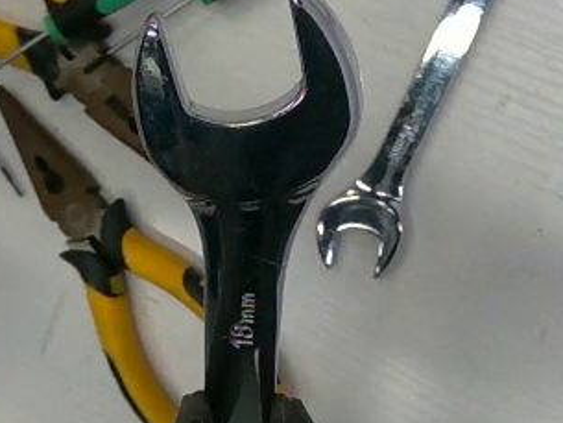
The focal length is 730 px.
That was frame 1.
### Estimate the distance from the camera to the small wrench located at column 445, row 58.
23.5cm.

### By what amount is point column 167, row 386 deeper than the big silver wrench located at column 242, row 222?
14.7cm.

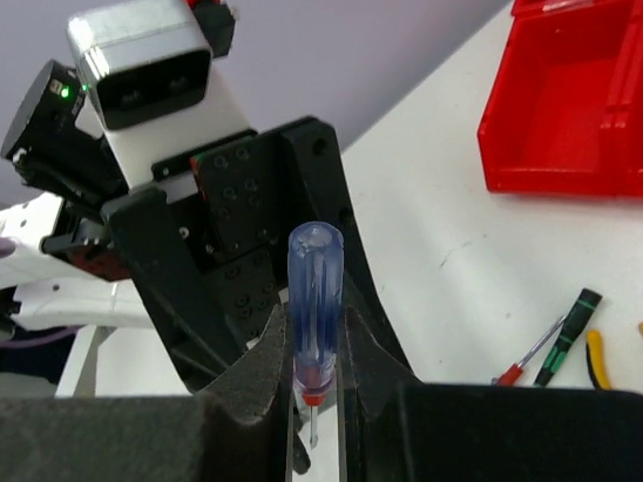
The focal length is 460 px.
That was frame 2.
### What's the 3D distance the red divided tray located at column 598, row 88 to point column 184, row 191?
45.7cm.

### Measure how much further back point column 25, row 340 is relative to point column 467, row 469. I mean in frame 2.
49.6cm.

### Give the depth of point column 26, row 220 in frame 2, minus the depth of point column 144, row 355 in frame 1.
6.7cm.

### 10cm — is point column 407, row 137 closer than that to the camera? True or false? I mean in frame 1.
False.

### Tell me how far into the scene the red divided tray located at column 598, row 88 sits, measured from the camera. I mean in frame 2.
46.6cm.

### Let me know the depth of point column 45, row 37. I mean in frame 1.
26.2cm.

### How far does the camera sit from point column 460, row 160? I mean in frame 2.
55.2cm.

